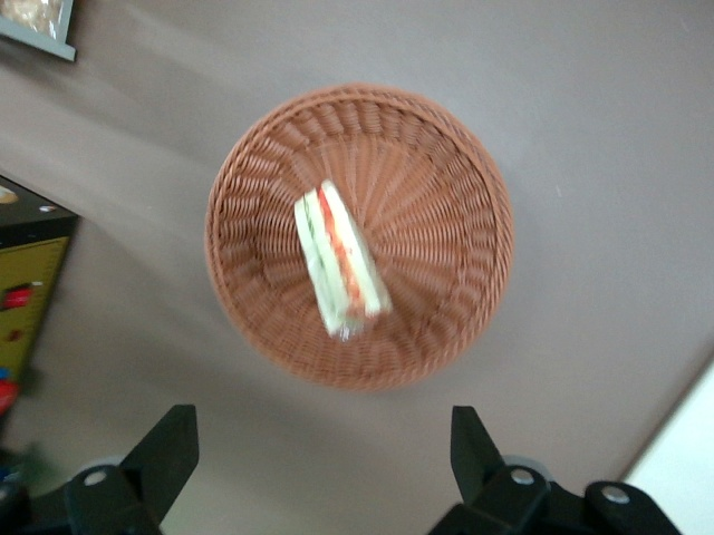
Would the tool's pointing direction hit within 1 cm of the sandwich at (340,262)?
no
How far ahead of your fingertips is the sandwich at (340,262), counting only the way the gripper faces in cm? Digits only.
21.7
